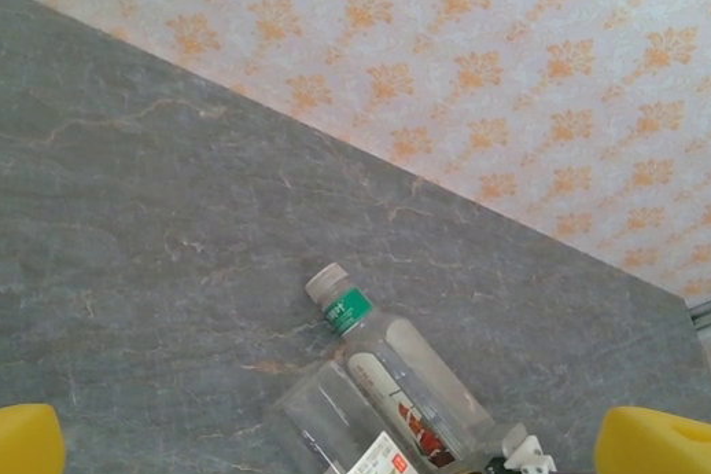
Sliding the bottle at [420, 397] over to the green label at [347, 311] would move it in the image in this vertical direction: up.
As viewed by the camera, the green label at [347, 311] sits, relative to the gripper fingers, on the right.
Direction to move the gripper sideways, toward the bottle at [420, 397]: right.
